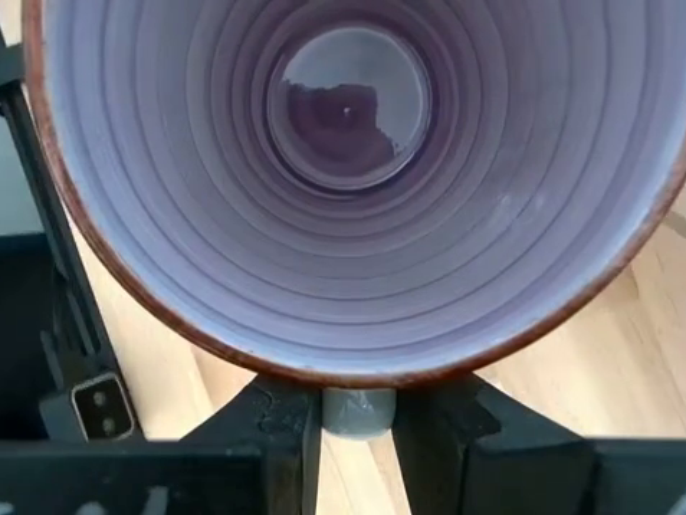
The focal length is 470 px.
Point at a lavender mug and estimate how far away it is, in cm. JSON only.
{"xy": [470, 138], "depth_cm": 10.5}
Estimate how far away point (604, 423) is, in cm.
27.6
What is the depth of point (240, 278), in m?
0.085
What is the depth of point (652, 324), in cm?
27.1
